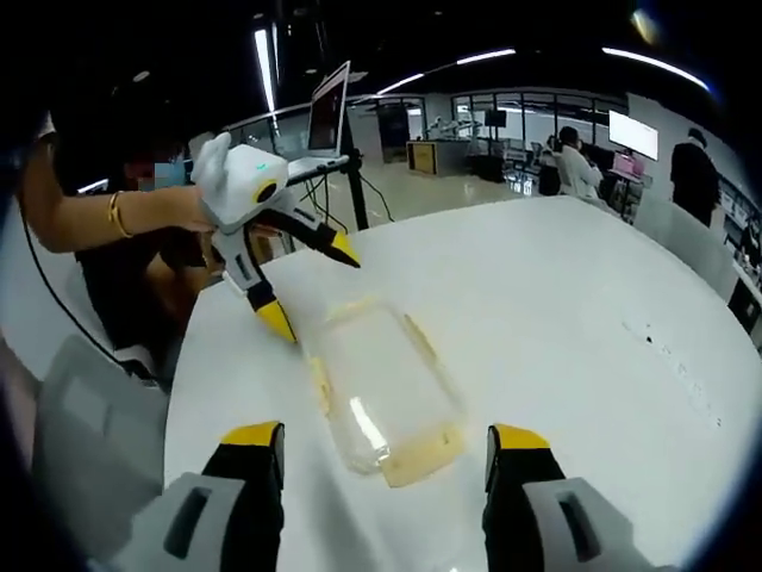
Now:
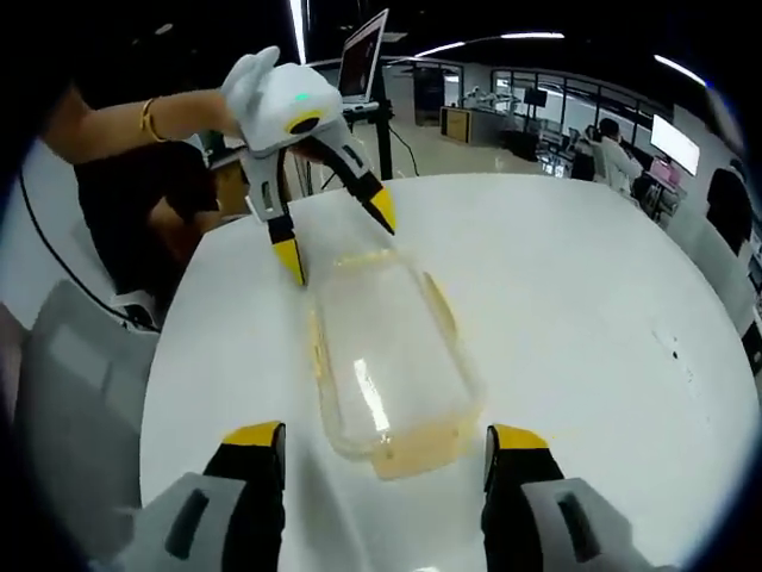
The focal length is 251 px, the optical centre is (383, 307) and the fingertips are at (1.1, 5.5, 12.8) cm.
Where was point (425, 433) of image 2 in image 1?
[420, 441]
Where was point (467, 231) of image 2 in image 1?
[439, 270]
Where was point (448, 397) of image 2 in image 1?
[434, 411]
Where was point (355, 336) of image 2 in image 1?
[350, 378]
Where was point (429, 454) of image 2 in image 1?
[427, 460]
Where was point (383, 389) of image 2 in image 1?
[378, 414]
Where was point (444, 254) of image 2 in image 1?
[420, 294]
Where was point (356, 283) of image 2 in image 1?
[345, 331]
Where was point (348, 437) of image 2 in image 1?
[358, 454]
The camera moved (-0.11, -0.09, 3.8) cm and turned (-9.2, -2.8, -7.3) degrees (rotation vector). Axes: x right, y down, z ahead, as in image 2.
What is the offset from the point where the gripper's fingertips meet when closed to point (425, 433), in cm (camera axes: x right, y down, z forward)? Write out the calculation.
In image 1: (420, 441)
Lens distortion: too large to triangulate
Depth ≈ 14.6 cm
Right of the camera ≈ 2.7 cm
Down from the camera ≈ 8.1 cm
Offset = (right, down, depth) - fingertips = (2.7, 8.1, 14.6) - (1.1, 5.5, 12.8) = (1.6, 2.6, 1.8) cm
Between the fingers? no
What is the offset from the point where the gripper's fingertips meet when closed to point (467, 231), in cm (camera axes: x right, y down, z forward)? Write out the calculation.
In image 1: (439, 270)
Lens distortion: small
Corrected for the turn = (439, 270) rotated by (9.2, 2.8, 7.3) degrees = (461, 236)
Parallax in x = 461 - 467 = -6 px, too small to triangulate
Depth ≈ 30.3 cm
Right of the camera ≈ 10.9 cm
Down from the camera ≈ -9.8 cm
Offset = (right, down, depth) - fingertips = (10.9, -9.8, 30.3) - (1.1, 5.5, 12.8) = (9.8, -15.3, 17.5) cm
Between the fingers? no
